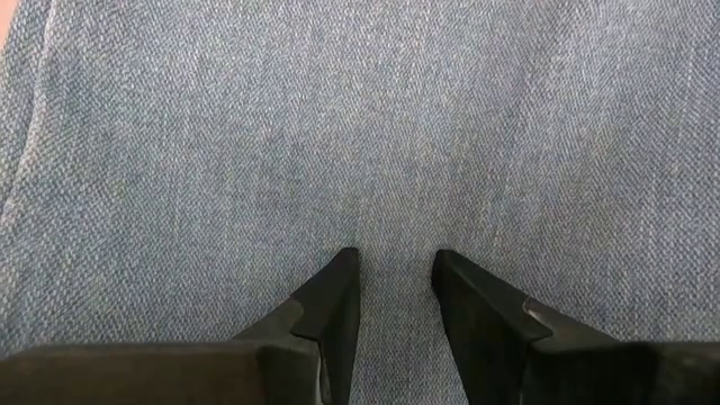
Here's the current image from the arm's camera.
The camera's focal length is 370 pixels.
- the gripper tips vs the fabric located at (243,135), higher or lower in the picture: lower
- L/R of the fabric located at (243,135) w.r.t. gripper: left
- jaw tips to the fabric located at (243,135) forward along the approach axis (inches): 0.3
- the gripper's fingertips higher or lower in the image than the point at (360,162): lower
